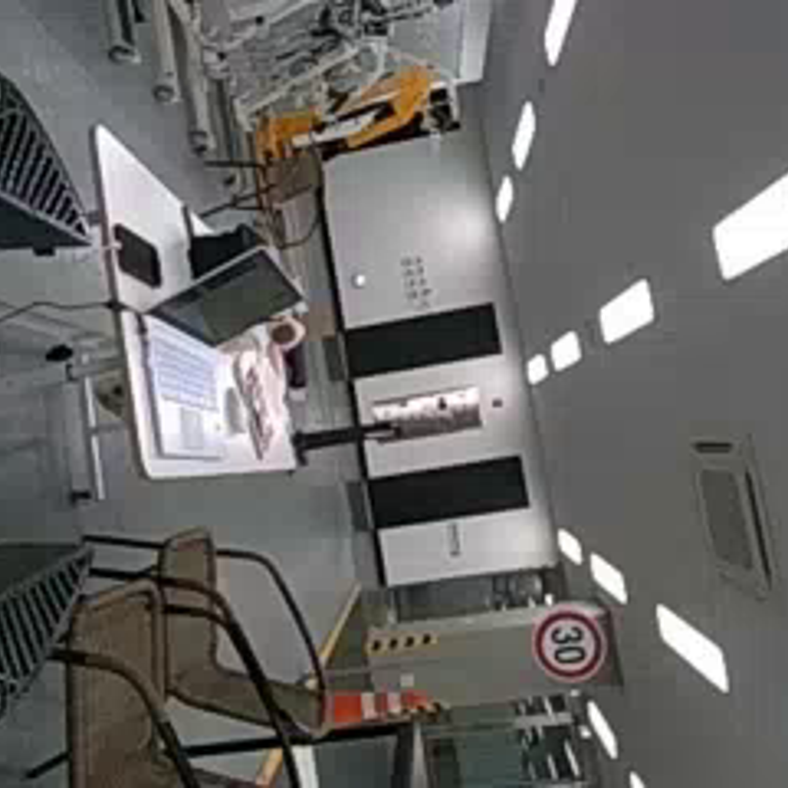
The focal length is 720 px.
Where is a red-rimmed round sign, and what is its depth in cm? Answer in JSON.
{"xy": [569, 638], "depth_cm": 456.3}
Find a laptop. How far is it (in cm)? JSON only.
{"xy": [188, 366], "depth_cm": 136.6}
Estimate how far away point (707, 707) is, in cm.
490.4
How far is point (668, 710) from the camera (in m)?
5.859
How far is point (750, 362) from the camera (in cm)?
351.7
